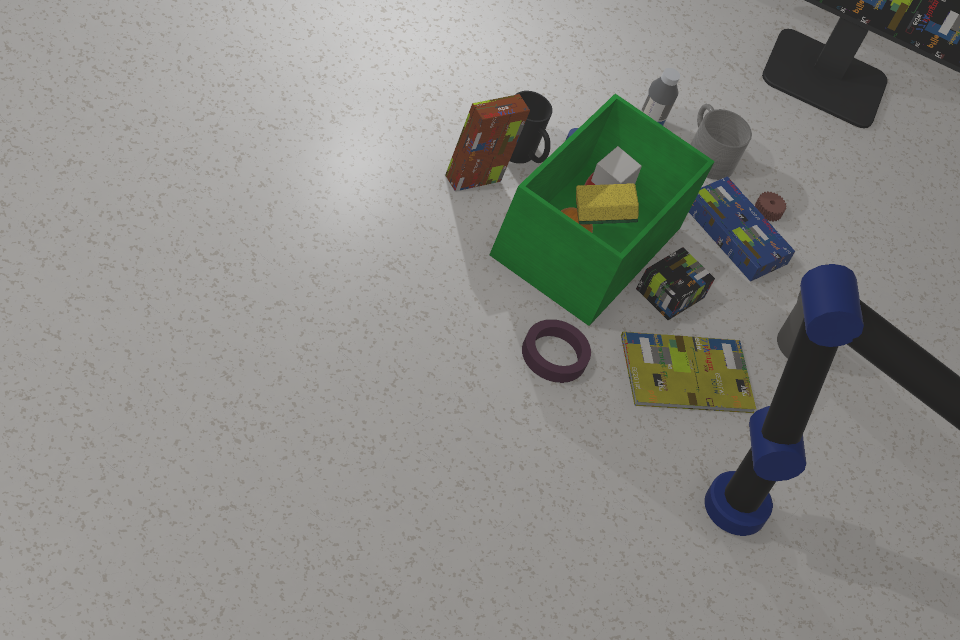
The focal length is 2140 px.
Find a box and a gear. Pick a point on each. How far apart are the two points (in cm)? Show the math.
Box: pixel (675, 283), depth: about 344.8 cm
Gear: pixel (771, 206), depth: about 366.6 cm
Difference across the image: about 22.9 cm
Depth difference = 366.6 - 344.8 = 21.8 cm
Distance = sqrt(difference across the image^2 + depth difference^2) = sqrt(22.9^2 + 21.8^2) = 31.6 cm
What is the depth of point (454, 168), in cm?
350.2
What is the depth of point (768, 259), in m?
3.563
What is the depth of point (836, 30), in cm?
386.7
